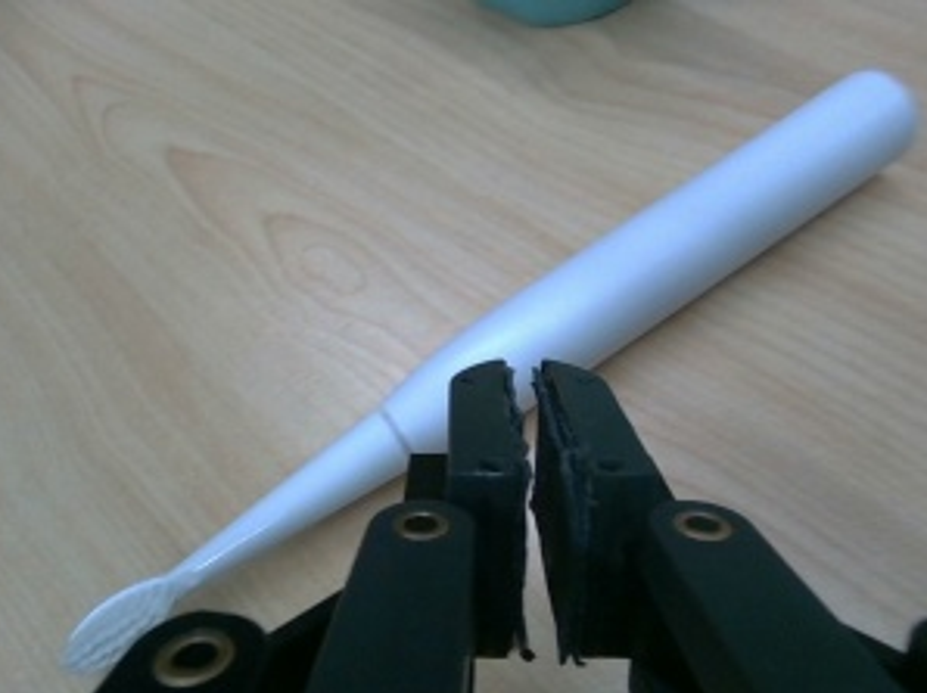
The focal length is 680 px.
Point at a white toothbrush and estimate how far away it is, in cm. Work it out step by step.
Location: (720, 219)
Opposite edges: (66, 651), (911, 95)
Apparent size = √((911 − 66)² + (651 − 95)²) = 1012 px
True size ≈ 23.7 cm
Distance from the camera = focal length × true size ÷ apparent size = 680 × 23.7 ÷ 1012 = 15.9 cm
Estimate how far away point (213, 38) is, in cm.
26.4
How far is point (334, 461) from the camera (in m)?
0.152
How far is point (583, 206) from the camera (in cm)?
19.2
